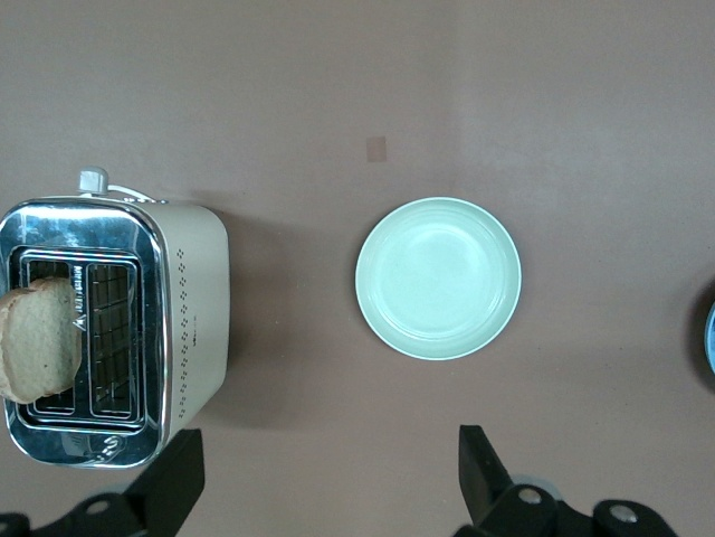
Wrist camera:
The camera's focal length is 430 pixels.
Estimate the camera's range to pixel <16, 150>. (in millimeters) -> 540 mm.
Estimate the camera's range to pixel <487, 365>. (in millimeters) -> 558 mm.
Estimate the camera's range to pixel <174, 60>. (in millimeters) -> 520 mm.
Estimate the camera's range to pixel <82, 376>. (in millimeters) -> 385 mm.
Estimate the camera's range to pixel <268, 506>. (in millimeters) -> 596 mm.
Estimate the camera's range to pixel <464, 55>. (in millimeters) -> 509 mm.
